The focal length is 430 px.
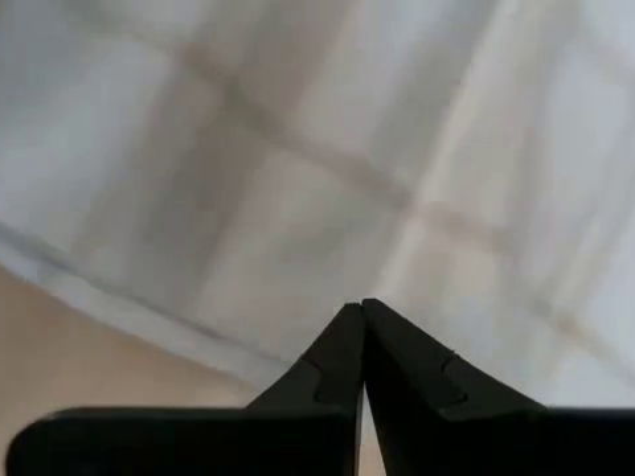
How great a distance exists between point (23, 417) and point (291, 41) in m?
0.12

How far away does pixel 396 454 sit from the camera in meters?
0.07

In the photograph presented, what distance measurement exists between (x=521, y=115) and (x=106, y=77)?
12.4 centimetres

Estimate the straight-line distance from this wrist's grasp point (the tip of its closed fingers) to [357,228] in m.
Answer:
0.03

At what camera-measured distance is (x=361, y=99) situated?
0.413 feet

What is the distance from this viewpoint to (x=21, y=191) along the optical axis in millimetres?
108

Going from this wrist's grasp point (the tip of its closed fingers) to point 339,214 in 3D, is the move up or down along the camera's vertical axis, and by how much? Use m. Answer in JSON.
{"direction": "up", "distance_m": 0.027}

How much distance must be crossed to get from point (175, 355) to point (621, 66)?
0.572 feet

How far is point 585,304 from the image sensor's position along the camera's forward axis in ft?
0.49

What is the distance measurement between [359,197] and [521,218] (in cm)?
5.7

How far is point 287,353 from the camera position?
126mm

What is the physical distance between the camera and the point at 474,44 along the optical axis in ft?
0.44

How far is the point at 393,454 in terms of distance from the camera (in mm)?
74

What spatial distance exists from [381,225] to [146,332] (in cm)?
7.3

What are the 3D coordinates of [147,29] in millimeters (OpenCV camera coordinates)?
(-44, -54, 112)

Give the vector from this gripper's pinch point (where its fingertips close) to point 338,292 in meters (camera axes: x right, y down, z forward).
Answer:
(-0.006, -0.004, 0.019)

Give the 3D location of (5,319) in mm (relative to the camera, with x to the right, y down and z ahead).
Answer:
(-78, 20, 108)

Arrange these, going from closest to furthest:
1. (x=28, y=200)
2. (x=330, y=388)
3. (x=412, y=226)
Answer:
(x=330, y=388) < (x=28, y=200) < (x=412, y=226)

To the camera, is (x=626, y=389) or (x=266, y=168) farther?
(x=626, y=389)

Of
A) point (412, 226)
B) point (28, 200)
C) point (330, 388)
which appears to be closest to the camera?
point (330, 388)

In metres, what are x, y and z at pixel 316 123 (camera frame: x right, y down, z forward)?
(0.000, -0.033, 0.123)

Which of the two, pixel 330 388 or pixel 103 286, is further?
pixel 103 286

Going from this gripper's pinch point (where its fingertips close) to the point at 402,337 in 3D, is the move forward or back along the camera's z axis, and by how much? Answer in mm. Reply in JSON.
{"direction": "back", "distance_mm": 30}

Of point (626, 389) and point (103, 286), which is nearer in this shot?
point (103, 286)

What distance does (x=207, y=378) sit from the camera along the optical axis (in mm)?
121

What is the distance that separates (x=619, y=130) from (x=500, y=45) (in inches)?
2.17

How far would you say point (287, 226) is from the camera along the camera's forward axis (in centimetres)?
12.3
